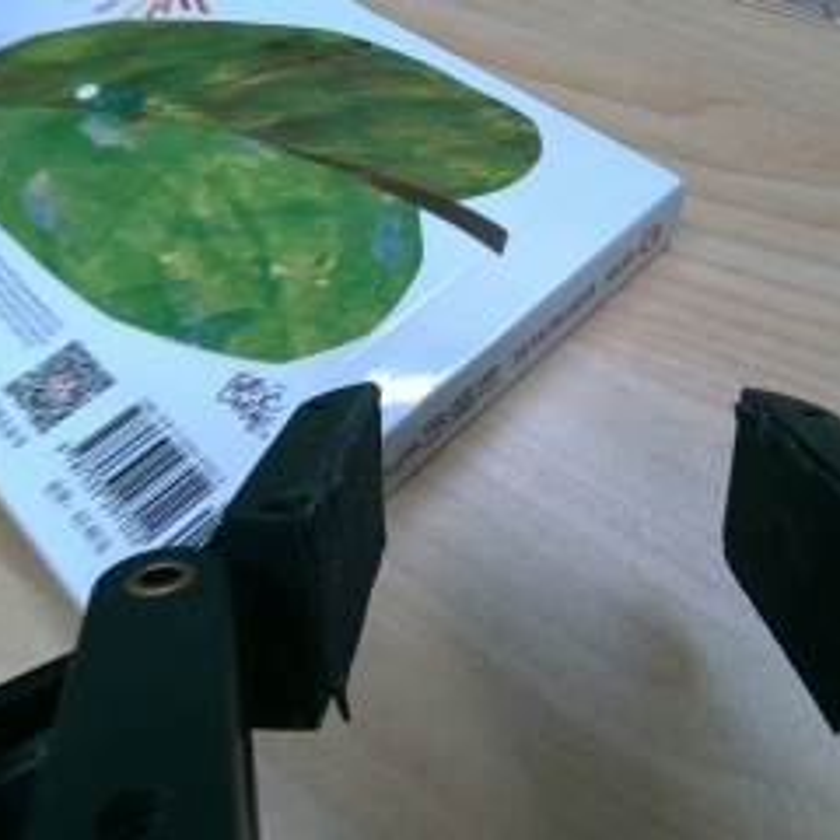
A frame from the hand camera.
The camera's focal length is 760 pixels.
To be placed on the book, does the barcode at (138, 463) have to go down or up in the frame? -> up
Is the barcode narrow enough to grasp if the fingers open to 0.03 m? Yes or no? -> yes
